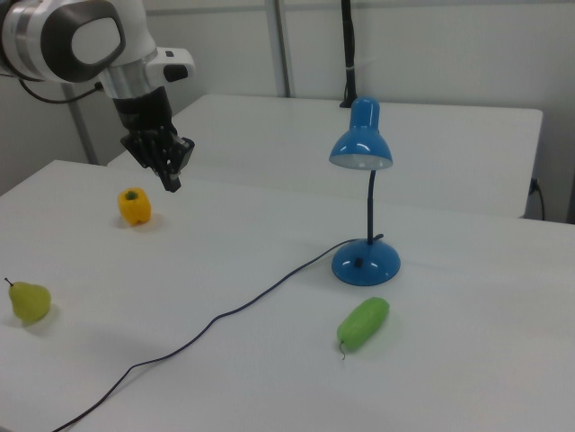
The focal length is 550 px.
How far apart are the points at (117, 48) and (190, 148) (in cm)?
19.3
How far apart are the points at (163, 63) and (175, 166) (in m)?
0.16
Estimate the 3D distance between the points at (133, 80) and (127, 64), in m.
0.02
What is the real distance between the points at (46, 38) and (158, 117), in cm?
19.9
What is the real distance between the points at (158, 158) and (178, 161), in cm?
3.5
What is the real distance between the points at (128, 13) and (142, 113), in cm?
13.8
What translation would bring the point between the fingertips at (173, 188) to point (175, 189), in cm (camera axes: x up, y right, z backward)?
-0.2, 0.6, 1.3
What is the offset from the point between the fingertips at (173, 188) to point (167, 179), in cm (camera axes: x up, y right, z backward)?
1.3, -0.5, 2.6
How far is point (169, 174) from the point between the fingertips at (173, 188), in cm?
4.4
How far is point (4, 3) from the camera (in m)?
0.67
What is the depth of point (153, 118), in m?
0.78
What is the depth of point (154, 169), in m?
0.86
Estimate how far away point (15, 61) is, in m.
0.65
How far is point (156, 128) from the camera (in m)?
0.80
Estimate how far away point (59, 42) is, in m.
0.62
